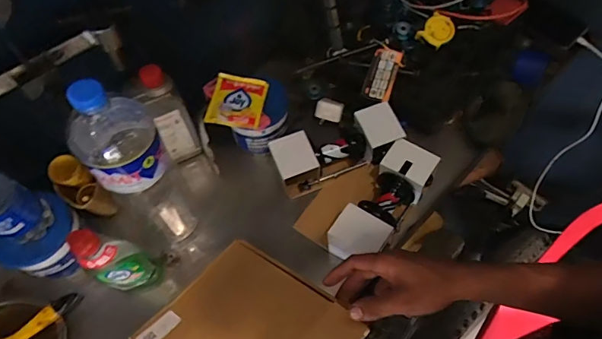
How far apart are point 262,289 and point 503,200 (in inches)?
38.35

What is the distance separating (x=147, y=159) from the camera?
0.475 meters

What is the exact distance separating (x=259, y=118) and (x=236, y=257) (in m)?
0.209

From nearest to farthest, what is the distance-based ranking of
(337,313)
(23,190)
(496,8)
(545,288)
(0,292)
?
1. (545,288)
2. (337,313)
3. (23,190)
4. (0,292)
5. (496,8)

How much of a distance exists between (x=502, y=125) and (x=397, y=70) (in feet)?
0.661

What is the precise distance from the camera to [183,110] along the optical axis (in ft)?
2.127

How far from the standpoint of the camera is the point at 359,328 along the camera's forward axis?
1.524 feet

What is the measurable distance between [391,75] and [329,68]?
115 mm

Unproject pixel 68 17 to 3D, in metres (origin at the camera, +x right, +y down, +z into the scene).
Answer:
(-0.263, -0.172, 0.516)

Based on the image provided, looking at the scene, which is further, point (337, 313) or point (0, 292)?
point (0, 292)

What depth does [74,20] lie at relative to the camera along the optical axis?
52.1cm

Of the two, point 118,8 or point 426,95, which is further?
point 426,95

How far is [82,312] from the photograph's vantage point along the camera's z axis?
0.647m

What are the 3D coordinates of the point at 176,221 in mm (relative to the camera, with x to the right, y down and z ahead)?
(-188, 80, 666)

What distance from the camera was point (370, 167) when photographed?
704 millimetres

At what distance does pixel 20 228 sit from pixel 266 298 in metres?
0.307

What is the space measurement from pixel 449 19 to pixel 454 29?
0.075ft

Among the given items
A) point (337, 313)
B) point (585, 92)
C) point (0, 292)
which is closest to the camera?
point (337, 313)

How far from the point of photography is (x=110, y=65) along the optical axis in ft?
1.936

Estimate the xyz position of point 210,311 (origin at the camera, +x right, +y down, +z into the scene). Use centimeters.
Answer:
(-11.0, 17.6, 53.1)

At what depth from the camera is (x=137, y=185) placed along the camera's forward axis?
0.496 m

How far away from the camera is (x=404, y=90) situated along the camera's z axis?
27.82 inches

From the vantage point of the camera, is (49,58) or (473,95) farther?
(473,95)
